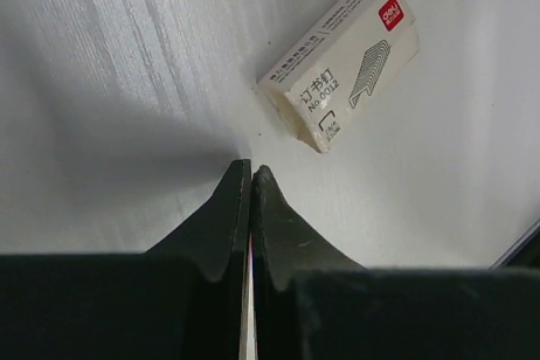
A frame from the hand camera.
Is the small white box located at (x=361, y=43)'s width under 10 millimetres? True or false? false
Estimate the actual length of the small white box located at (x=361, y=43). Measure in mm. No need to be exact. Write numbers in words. fifty-five millimetres
